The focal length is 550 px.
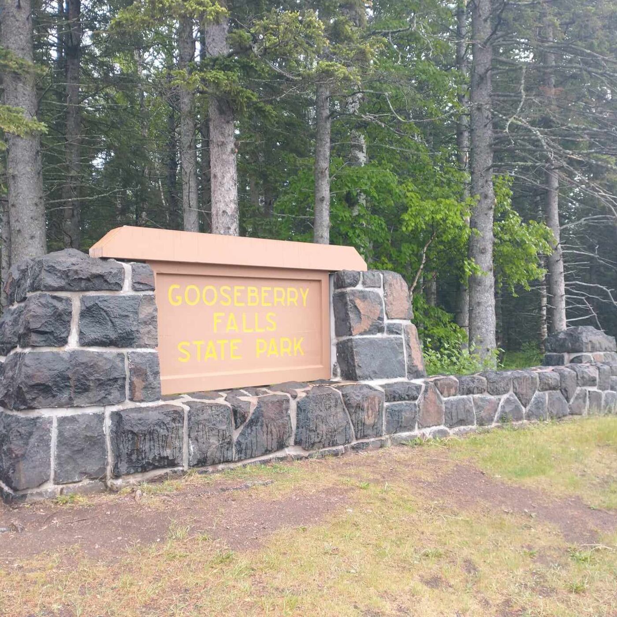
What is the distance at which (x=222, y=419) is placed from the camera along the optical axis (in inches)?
158

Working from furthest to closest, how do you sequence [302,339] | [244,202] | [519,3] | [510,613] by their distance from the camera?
[244,202]
[519,3]
[302,339]
[510,613]

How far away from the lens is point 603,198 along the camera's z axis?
10102mm

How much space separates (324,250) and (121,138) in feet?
30.2

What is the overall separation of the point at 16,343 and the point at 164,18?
5099mm

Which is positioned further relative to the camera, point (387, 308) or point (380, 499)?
point (387, 308)

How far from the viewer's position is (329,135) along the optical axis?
10.1 meters

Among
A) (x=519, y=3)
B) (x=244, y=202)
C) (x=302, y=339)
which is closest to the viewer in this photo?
(x=302, y=339)

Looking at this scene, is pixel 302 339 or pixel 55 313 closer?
pixel 55 313

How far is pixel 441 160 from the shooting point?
12.4 meters

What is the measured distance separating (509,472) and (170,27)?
8808 millimetres

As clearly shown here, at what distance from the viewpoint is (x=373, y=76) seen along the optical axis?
30.6 feet

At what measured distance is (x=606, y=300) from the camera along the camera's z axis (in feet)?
51.6

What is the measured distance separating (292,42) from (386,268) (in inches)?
206

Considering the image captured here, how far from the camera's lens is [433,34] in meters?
11.1

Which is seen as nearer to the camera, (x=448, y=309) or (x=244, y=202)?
(x=244, y=202)

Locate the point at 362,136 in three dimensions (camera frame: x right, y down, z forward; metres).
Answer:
(1.12, -3.57, 11.54)

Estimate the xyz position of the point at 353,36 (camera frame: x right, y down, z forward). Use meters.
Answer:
(0.67, -4.04, 8.24)

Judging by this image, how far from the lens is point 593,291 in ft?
68.4

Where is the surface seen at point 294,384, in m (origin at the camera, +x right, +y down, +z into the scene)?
(-0.12, 0.65, 4.73)

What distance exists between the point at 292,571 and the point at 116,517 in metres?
1.19

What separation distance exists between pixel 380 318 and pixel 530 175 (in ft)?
41.7

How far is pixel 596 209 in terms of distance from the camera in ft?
53.6
